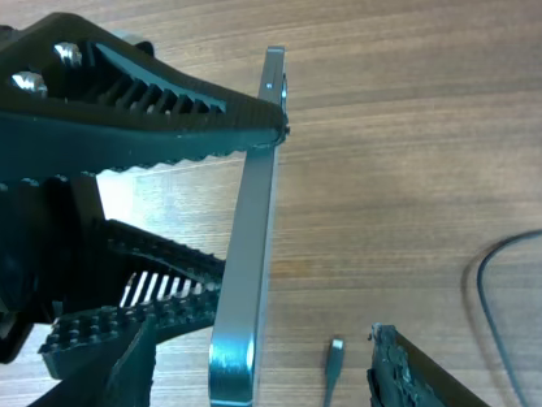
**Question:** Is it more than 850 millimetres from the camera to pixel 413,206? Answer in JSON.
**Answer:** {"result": false}

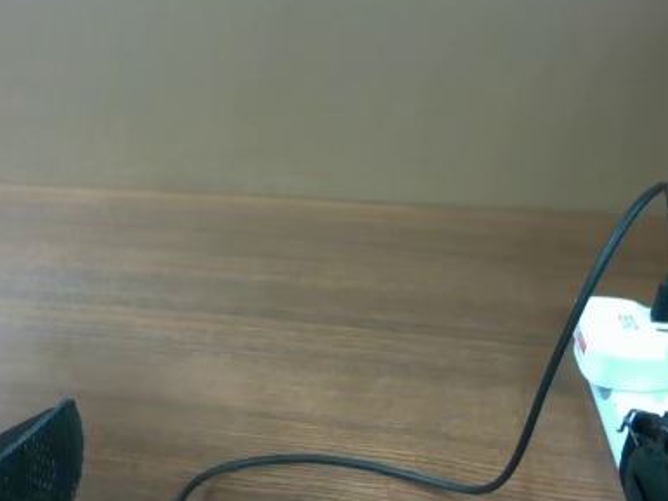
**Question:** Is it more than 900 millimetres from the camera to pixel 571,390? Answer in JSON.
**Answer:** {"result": false}

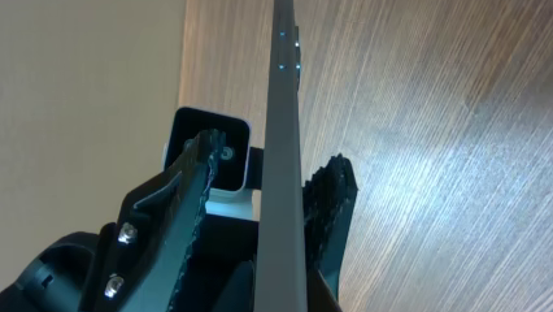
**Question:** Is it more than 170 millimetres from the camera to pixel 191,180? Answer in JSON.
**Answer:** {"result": false}

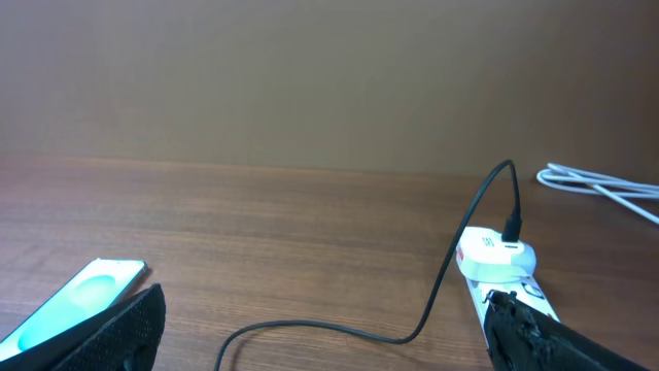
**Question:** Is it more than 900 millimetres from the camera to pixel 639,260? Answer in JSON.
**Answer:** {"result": false}

